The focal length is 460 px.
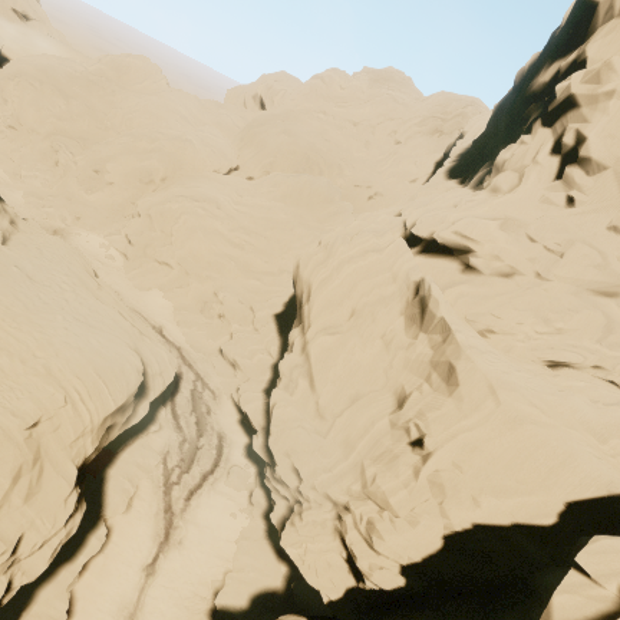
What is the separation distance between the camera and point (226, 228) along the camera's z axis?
41.2 metres

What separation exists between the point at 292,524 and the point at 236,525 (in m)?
6.68

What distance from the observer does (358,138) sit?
55.6 meters

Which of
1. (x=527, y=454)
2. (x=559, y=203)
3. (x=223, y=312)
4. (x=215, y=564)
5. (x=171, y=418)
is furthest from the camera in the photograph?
(x=223, y=312)

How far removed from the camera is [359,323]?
75.0 feet

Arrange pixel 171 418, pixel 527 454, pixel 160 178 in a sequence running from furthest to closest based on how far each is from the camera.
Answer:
pixel 160 178
pixel 171 418
pixel 527 454

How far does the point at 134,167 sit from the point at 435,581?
140 ft

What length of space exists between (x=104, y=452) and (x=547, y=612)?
23008mm

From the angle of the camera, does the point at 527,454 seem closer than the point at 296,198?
Yes

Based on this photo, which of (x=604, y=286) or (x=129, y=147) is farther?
(x=129, y=147)

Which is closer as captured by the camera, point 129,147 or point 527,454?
point 527,454

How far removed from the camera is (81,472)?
67.6 feet

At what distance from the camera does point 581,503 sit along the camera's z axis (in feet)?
52.9

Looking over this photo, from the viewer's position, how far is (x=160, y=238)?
41763 millimetres

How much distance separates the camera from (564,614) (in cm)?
1037

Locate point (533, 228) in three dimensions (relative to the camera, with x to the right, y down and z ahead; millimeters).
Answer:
(9800, -3561, 22142)

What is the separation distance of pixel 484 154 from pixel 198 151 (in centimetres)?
2838

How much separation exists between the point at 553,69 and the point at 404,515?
67.1 feet

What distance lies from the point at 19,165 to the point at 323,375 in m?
44.0

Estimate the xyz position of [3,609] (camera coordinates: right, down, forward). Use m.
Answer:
(-13.65, 13.31, 18.27)

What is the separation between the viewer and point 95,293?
2713 cm

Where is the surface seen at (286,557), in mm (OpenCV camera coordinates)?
(-1539, 14968, 26925)

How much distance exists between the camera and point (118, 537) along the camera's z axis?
24.0 m
